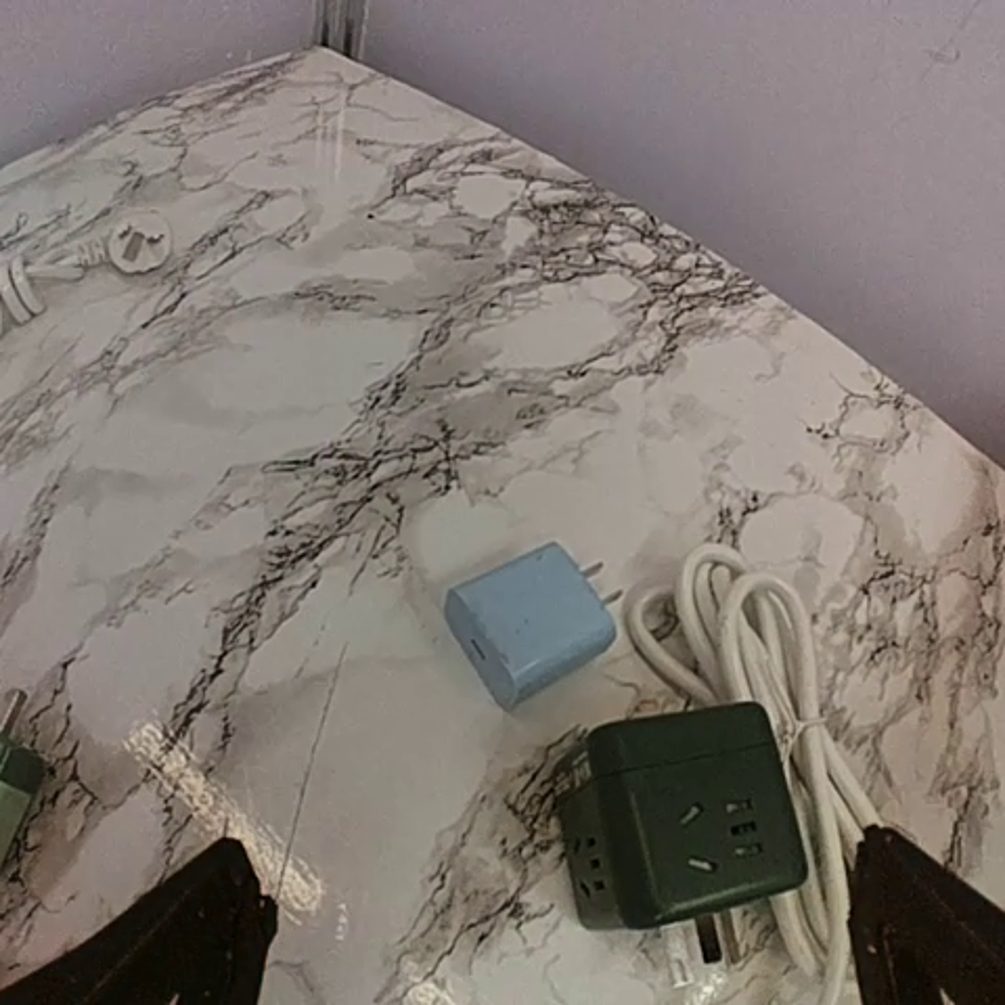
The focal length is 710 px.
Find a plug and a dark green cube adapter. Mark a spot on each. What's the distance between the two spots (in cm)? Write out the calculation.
Plug: pixel (528, 618), depth ≈ 22.6 cm
Dark green cube adapter: pixel (677, 817), depth ≈ 17.1 cm
Difference across the image ≈ 6.0 cm
Depth difference = 22.6 - 17.1 = 5.5 cm
Distance = √(difference across the image² + depth difference²) = √(6.0² + 5.5²) = 8.1 cm
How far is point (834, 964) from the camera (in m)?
0.174
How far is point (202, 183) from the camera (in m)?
0.353
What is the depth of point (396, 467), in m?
0.278
